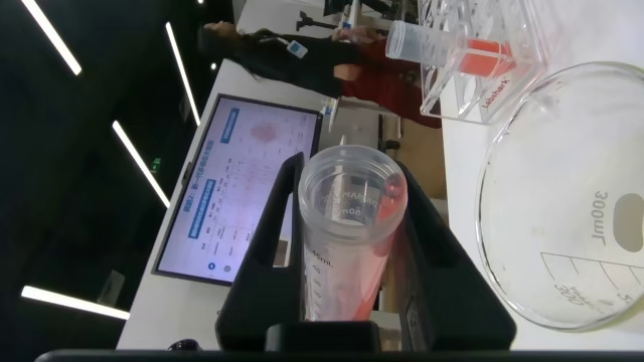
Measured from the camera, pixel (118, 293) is 5.13 m away.
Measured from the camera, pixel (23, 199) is 3.74 m away.
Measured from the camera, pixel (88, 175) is 4.40 m away.
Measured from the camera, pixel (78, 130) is 4.19 m away.
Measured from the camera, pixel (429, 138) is 2.42 m away.
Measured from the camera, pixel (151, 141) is 5.33 m away.
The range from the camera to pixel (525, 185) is 0.13 m.
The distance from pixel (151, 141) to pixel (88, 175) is 1.17 m.
